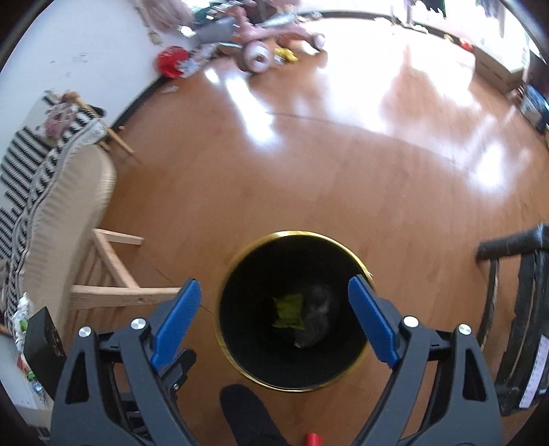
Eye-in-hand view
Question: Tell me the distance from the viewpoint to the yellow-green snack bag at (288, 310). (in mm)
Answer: 460 mm

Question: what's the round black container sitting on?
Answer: it's sitting on the shiny brown floor.

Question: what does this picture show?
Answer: it shows a gripper with blue-tipped fingers held above a round dark bin on a shiny brown floor.

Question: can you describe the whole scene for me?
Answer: this is a wide view looking down at a glossy brown floor, with black and blue gripper fingers reaching in from the bottom toward a round dark bin with a couple of crumpled bits inside. there's light wooden furniture and a black and white striped fabric on the left, and a black-framed piece of furniture on the right. a pink ride-on toy with wheels and some other clutter are near the top, and light is reflecting off the floor.

